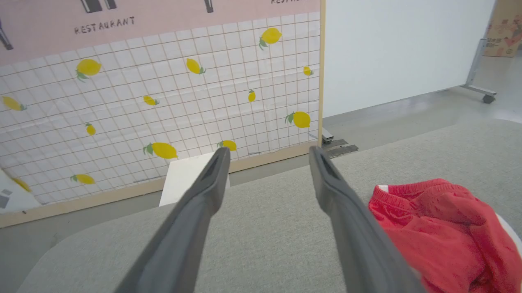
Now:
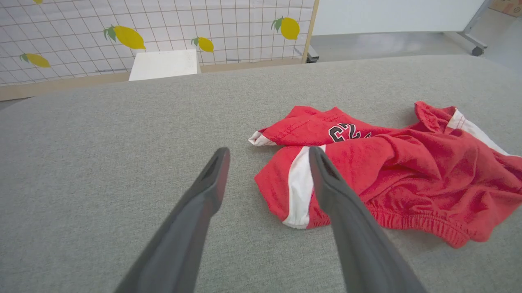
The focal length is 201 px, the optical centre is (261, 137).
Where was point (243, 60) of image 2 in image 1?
[263, 151]
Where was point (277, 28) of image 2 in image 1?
[290, 121]
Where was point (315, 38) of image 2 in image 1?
[326, 119]
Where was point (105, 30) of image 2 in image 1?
[144, 148]
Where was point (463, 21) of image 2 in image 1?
[463, 76]
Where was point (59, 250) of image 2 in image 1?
out of view
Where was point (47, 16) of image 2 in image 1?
[98, 143]
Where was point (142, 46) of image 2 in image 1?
[175, 155]
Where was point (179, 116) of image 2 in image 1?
[217, 246]
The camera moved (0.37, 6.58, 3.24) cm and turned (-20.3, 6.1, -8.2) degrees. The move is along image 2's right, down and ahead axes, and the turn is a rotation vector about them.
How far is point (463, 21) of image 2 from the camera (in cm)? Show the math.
Match in image 1: (463, 76)
Lens distortion: too large to triangulate
Estimated depth ≈ 116.9 cm
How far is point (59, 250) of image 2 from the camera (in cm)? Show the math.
Match in image 1: out of view, so can't triangulate
Estimated depth ≈ 16.9 cm
